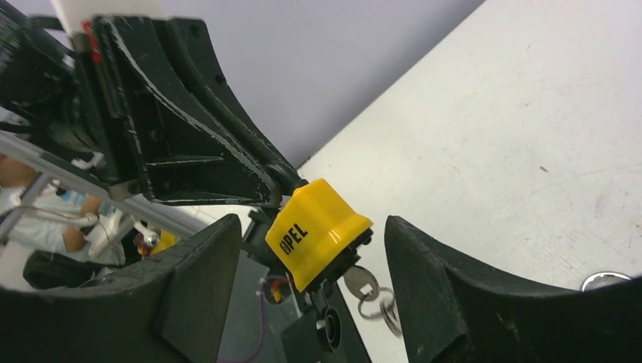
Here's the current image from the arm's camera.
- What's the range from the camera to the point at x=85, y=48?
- 0.164 m
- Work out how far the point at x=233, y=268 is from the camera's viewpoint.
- 0.137 m
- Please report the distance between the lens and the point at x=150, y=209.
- 0.767 m
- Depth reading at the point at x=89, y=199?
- 1.258 m
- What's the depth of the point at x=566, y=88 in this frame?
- 0.481 m
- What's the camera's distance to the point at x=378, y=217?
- 0.573 m
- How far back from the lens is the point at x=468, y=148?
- 0.532 m
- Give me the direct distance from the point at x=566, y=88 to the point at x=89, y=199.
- 1.488 m
